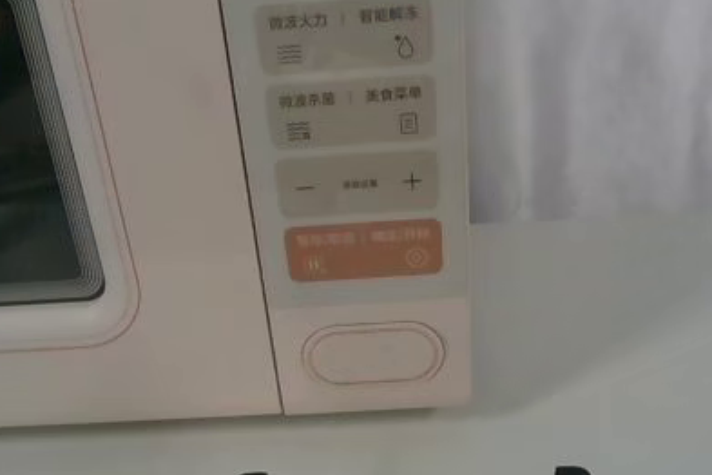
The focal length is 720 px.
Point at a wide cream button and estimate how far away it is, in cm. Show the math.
Location: (374, 356)
Endpoints: (303, 356), (444, 351)
Apparent size = sqrt((444 - 303)^2 + (356 - 351)^2) = 141 px
True size: about 5.8 cm
Distance = focal length * true size / apparent size = 720 * 5.8 / 141 = 29.6 cm
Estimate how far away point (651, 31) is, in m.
0.531
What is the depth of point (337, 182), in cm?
26.1
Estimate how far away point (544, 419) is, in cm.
31.5
